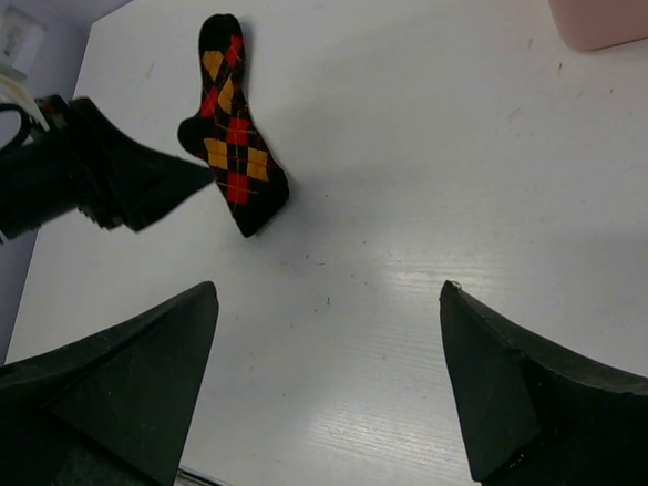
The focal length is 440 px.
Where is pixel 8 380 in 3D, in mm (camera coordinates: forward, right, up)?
(68, -48, -21)

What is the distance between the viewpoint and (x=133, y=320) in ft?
0.36

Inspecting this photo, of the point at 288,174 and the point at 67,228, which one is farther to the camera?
the point at 67,228

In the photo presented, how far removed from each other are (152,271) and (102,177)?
10.50 inches

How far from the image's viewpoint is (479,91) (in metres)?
0.36

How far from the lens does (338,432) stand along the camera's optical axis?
0.37m

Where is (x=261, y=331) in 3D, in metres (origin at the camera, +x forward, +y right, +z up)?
(0.440, -0.062, -0.089)

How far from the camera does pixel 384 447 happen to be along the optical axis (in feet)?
1.12

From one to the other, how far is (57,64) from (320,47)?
2.152 feet

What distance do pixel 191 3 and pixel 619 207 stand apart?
0.66 metres

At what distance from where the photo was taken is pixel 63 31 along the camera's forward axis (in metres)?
0.88

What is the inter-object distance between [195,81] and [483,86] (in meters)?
0.41

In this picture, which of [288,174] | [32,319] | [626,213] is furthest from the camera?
[32,319]

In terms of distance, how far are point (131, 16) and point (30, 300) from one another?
52.6 centimetres

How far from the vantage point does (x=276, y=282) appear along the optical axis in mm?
444

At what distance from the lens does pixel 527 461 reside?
0.07 m

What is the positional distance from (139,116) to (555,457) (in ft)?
2.39

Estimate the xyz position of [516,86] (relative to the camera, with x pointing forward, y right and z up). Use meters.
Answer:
(0.344, 0.157, 0.127)

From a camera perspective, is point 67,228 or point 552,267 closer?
point 552,267

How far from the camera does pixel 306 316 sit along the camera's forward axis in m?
0.41

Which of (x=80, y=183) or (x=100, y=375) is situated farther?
(x=80, y=183)

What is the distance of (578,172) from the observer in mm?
303

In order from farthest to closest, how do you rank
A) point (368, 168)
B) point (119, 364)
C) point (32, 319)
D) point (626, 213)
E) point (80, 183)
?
point (32, 319)
point (368, 168)
point (80, 183)
point (626, 213)
point (119, 364)
